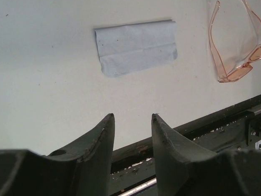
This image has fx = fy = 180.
> What's the minimum gripper opening that fits around the light blue cloth at (136, 46), in centimeters? Digits only.
7.1
